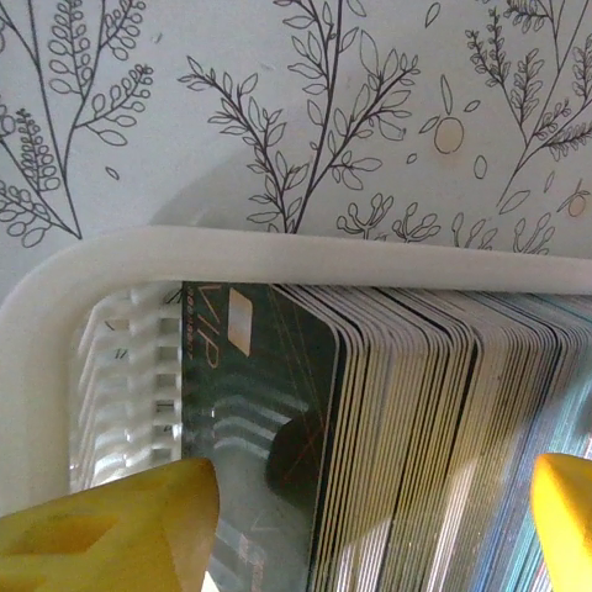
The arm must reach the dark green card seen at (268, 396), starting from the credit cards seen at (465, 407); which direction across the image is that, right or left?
left
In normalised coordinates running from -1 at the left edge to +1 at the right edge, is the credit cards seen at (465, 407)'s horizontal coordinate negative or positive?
positive
